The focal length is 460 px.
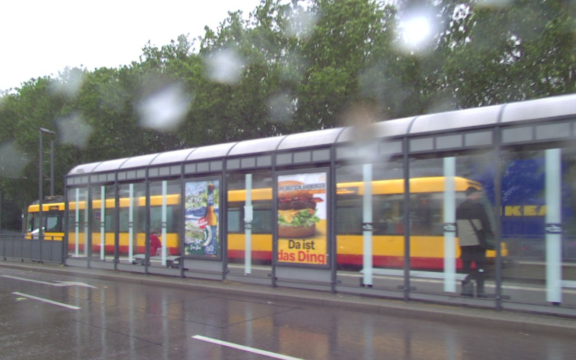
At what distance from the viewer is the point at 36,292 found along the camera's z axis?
14616 mm

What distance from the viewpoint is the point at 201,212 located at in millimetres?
10565

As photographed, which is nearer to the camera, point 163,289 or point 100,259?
point 163,289

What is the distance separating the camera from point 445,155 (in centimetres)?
939

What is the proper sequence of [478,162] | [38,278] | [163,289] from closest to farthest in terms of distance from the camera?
[478,162], [163,289], [38,278]

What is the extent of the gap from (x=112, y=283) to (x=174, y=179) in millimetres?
3661

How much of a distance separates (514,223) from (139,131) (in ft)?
147

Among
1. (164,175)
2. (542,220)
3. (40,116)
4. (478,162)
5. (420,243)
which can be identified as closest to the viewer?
(542,220)

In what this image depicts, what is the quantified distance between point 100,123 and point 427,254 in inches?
1393

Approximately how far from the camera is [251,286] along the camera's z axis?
963 cm

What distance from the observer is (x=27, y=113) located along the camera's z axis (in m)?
50.5

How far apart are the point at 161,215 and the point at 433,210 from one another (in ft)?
26.5

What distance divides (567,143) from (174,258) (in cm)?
875

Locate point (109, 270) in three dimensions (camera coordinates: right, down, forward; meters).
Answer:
(-5.04, 2.48, 12.54)

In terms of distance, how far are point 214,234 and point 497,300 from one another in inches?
225

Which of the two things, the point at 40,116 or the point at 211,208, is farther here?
the point at 40,116

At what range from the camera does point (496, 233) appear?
7.11m

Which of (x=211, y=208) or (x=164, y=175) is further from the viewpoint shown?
(x=164, y=175)

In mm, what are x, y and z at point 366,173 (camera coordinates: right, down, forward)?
(1376, -112, 8354)

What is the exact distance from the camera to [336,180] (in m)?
8.67

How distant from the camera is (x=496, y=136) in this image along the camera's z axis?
724 centimetres

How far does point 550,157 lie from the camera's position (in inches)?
269

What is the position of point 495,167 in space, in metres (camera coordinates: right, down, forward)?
(3.05, -0.16, 7.15)
